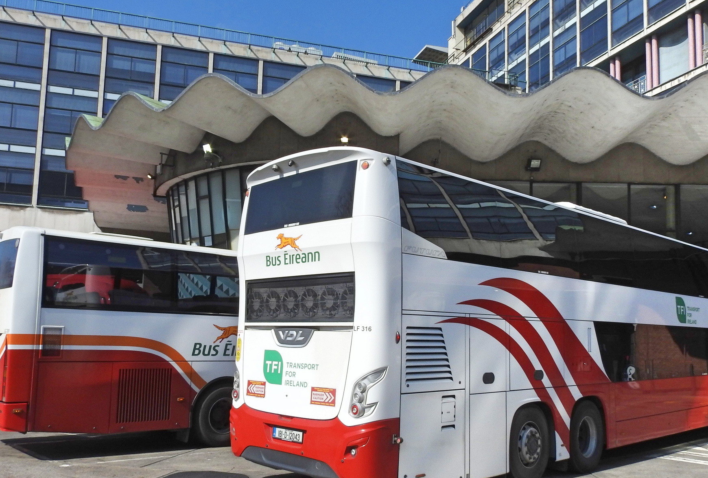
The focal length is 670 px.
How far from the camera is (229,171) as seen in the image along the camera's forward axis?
63.4ft

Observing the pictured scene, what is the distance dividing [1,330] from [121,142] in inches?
449

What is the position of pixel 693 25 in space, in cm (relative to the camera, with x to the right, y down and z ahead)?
(2089, -1311, 4084)

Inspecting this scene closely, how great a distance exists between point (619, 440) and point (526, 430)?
2.51 meters

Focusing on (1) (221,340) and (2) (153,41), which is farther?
(2) (153,41)

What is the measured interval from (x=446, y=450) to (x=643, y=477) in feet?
11.7

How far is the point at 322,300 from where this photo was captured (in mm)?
7250

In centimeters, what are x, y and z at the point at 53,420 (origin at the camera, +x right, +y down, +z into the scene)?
(-412, 248, 929)

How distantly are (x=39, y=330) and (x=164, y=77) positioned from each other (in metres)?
45.4

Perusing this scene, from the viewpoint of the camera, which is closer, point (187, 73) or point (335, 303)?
point (335, 303)

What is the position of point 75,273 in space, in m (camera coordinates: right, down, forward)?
(-3.97, 0.50, 9.63)

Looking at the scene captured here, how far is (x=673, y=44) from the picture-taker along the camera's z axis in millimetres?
43133

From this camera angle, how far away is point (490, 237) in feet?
27.0

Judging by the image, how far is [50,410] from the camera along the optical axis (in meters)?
9.27

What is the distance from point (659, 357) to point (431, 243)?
600cm

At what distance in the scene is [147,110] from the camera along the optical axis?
17450mm

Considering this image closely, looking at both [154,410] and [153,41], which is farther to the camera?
[153,41]

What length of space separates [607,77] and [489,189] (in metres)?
8.89

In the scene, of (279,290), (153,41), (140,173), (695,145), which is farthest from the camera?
(153,41)

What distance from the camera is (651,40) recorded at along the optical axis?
146 feet

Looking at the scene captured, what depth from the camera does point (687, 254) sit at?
12499 millimetres

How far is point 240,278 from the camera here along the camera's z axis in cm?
839

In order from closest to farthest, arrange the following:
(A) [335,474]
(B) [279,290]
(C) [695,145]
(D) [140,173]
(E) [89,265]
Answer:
(A) [335,474] → (B) [279,290] → (E) [89,265] → (C) [695,145] → (D) [140,173]
